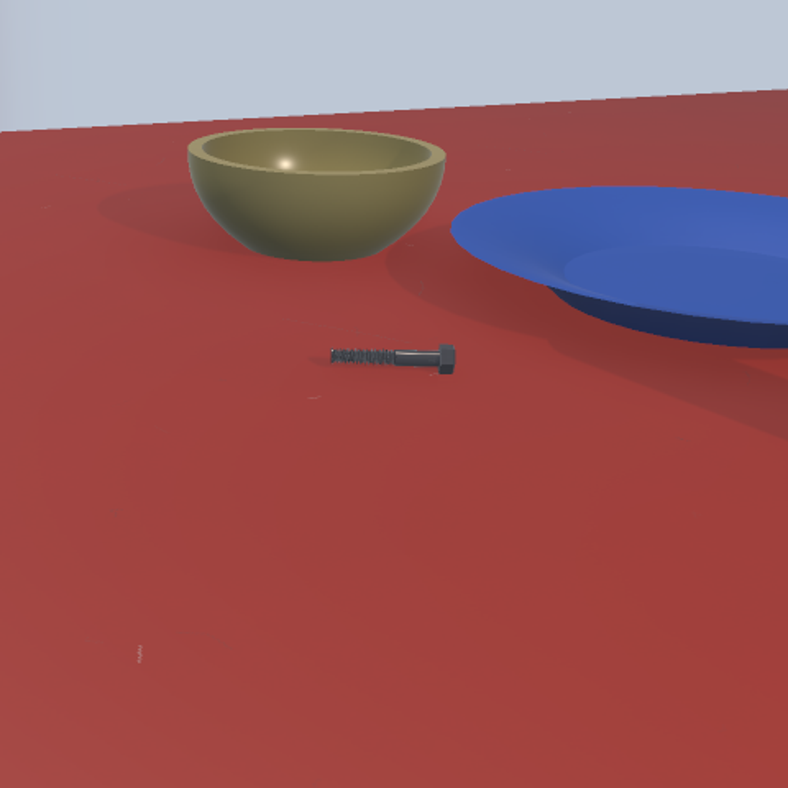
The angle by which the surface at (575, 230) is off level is 26°.
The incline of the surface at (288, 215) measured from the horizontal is 66°.
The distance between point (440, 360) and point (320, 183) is 89 millimetres.
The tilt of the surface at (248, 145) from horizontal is 85°.
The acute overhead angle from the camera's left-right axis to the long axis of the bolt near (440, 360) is 3°.
